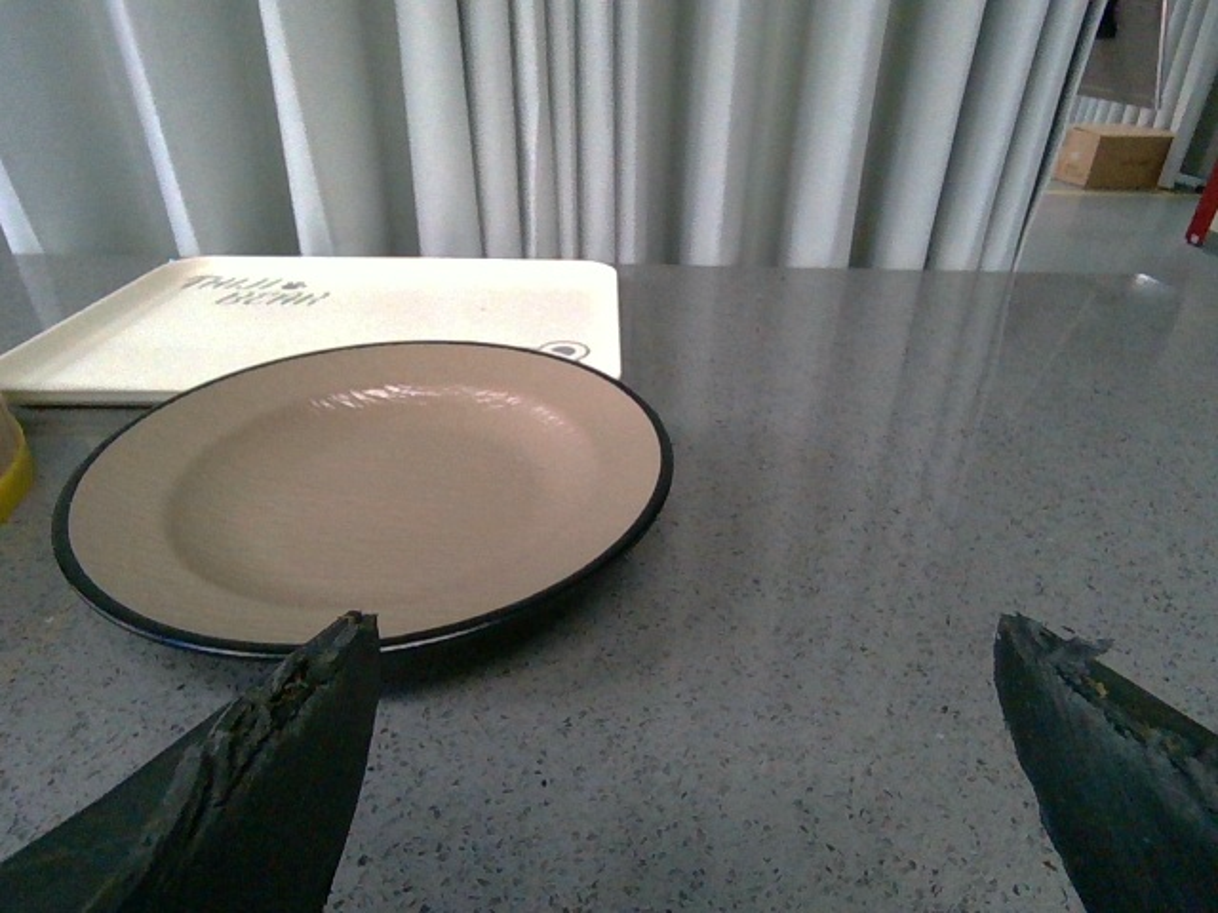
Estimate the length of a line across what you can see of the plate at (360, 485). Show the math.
Real size ≈ 21.2 cm
Edges: (54, 518), (670, 479)
Size in pixels = √((670 − 54)² + (518 − 479)²) = 617 px
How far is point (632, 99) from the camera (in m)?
0.628
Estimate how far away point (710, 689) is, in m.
0.256
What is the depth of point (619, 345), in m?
0.536
